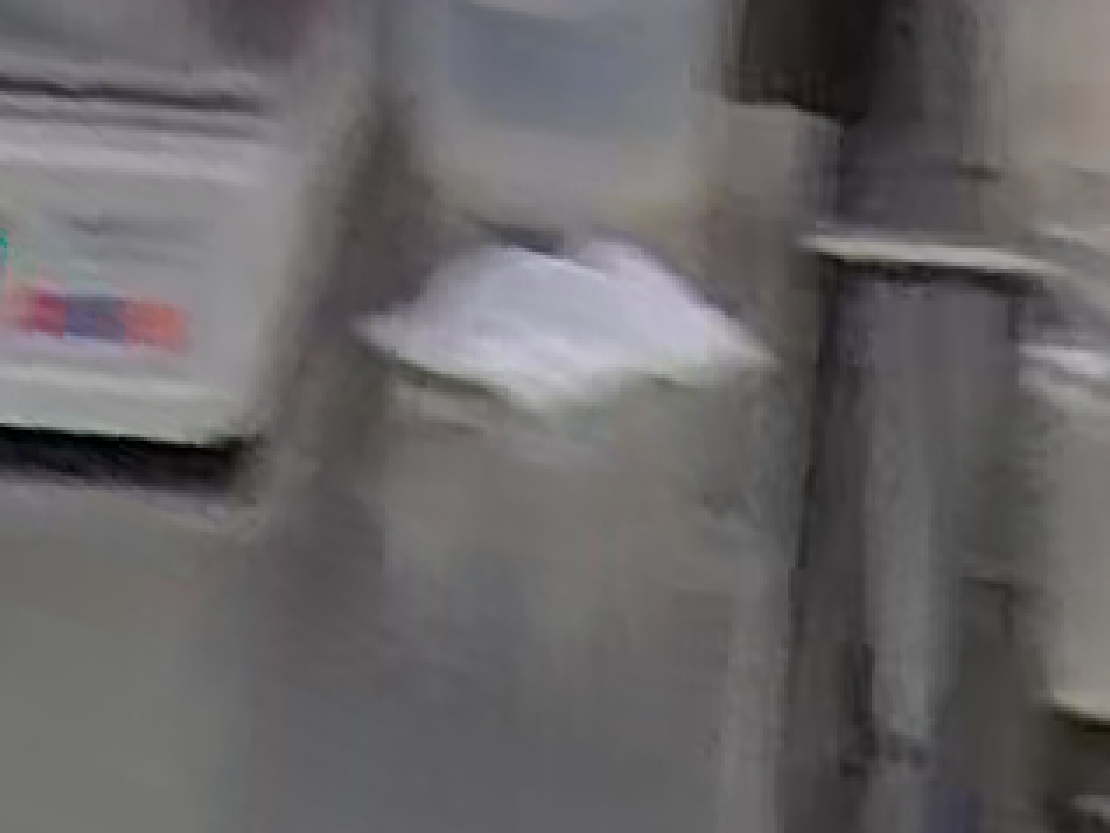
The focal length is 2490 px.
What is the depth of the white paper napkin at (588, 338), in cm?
72.8
